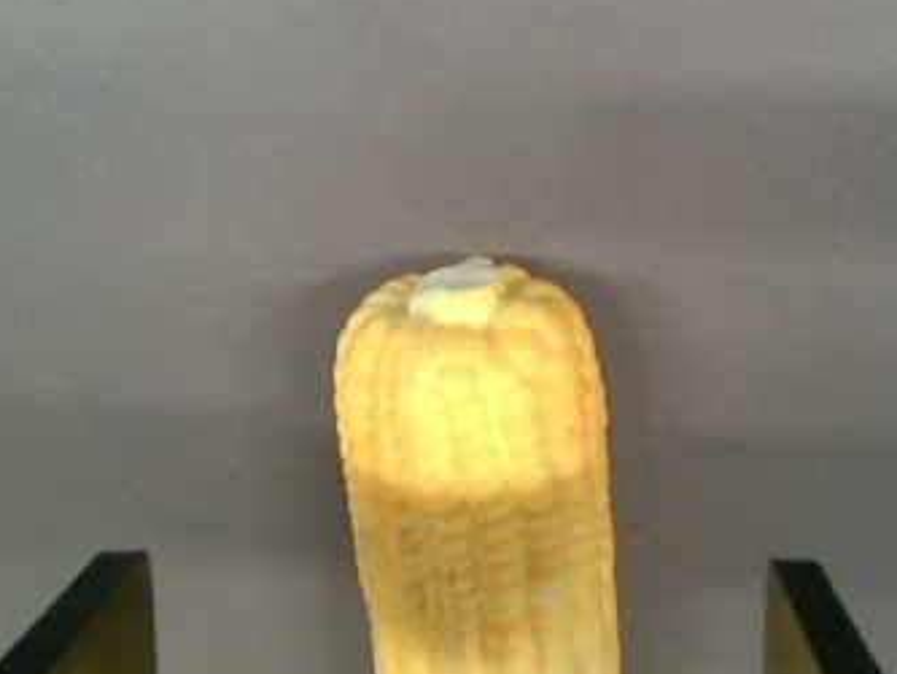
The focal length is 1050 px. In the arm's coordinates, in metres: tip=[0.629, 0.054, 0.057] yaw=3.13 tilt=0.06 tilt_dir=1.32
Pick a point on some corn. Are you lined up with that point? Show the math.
Corn: pixel (467, 376)
Spot straight below the gripper: (475, 529)
Offset right in the picture ≈ -0.001 m
Offset up in the picture ≈ 0.027 m
Picture right, in the arm's axes = (cos(yaw), sin(yaw)) = (cos(3.13), sin(3.13)) = (-1.000, 0.012)
Picture up, in the arm's axes = (-sin(yaw), cos(yaw)) = (-0.012, -1.000)
Move = offset right · picture right + offset up · picture up = -0.001 · (-1.000, 0.012) + 0.027 · (-0.012, -1.000) = (0.001, -0.027) m
Goal = tip + move = (0.629, 0.054) + (0.001, -0.027) = (0.630, 0.027) m
Distance to move = √(0.001² + (-0.027)²) = 0.027 m
Lined up (within 0.02 m)? 0.027 ≥ 0.02, so no
